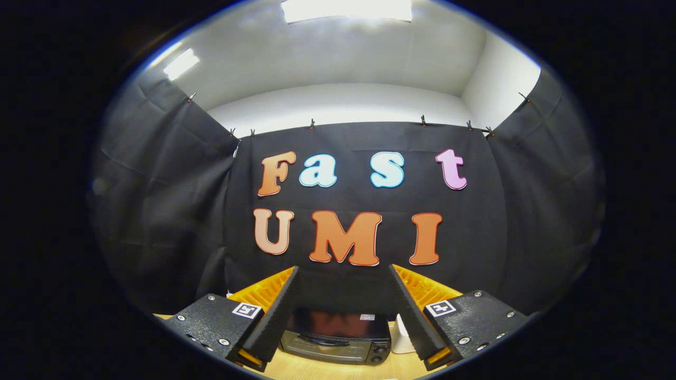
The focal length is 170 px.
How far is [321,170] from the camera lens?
955 mm

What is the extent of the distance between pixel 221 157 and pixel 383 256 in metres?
1.298

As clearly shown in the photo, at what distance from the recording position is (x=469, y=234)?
0.684 meters

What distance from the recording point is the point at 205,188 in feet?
2.788

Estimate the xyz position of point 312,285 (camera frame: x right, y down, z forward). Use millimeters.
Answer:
(-155, 504, 741)

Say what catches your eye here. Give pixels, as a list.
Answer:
- toaster oven (337, 338)
- wooden table (328, 370)
- cloth wall (158, 210)

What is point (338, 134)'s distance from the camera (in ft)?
3.408

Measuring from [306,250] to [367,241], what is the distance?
307 millimetres

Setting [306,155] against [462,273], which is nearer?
[462,273]

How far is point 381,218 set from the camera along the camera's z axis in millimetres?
800

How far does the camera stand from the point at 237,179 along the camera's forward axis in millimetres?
1039

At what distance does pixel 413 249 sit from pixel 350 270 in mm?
312

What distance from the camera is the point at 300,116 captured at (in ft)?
5.886

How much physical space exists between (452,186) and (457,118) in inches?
62.96

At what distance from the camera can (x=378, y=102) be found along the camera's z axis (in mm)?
1763

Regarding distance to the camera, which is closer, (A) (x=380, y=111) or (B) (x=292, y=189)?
(B) (x=292, y=189)

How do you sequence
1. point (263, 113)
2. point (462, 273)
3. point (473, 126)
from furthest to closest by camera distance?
point (263, 113) → point (473, 126) → point (462, 273)

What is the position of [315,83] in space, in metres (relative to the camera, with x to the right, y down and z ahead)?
(-0.404, -1.829, 1.902)
